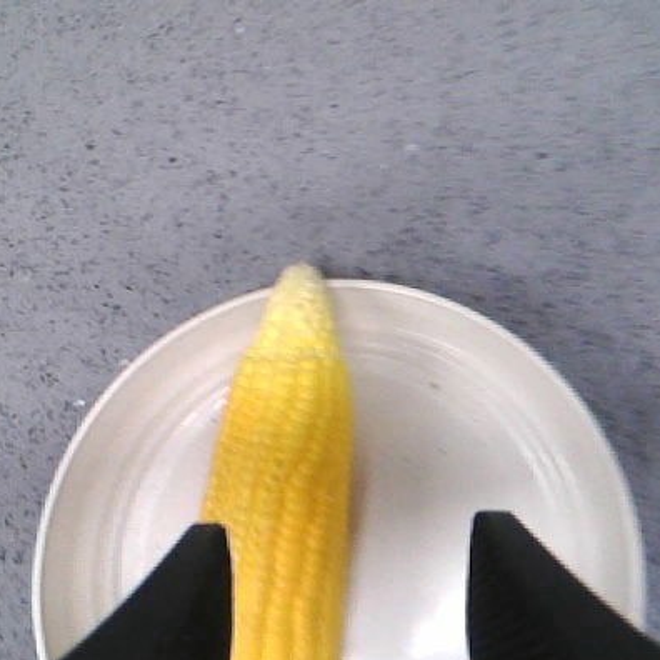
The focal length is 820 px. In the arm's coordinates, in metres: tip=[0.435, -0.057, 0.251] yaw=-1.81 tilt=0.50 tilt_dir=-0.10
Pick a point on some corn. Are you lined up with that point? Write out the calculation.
Corn: pixel (280, 502)
Going straight down, the gripper lands at: (375, 517)
Error right in the image ≈ -0.027 m
Error up in the image ≈ 0.006 m
Image right, in the arm's axes = (cos(yaw), sin(yaw)) = (cos(-1.81), sin(-1.81)) = (-0.237, -0.972)
Image up, in the arm's axes = (-sin(yaw), cos(yaw)) = (0.972, -0.237)
Move = error right × image right + error up × image up = -0.027 × (-0.237, -0.972) + 0.006 × (0.972, -0.237) = (0.012, 0.025) m
Target = tip + move = (0.435, -0.057) + (0.012, 0.025) = (0.447, -0.032) m
Length of the move = √(0.012² + 0.025²) = 0.028 m
Lined up (within 0.02 m)? 0.028 ≥ 0.02, so no
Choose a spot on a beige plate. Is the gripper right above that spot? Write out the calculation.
Beige plate: pixel (499, 417)
Going straight down, the gripper lands at: (375, 517)
Error right in the image ≈ 0.042 m
Error up in the image ≈ 0.034 m
Image right, in the arm's axes = (cos(yaw), sin(yaw)) = (cos(-1.81), sin(-1.81)) = (-0.237, -0.972)
Image up, in the arm's axes = (-sin(yaw), cos(yaw)) = (0.972, -0.237)
Move = error right × image right + error up × image up = 0.042 × (-0.237, -0.972) + 0.034 × (0.972, -0.237) = (0.023, -0.049) m
Target = tip + move = (0.435, -0.057) + (0.023, -0.049) = (0.458, -0.106) m
Length of the move = √(0.023² + (-0.049)²) = 0.054 m
Lined up (within 0.02 m)? 0.054 ≥ 0.02, so no
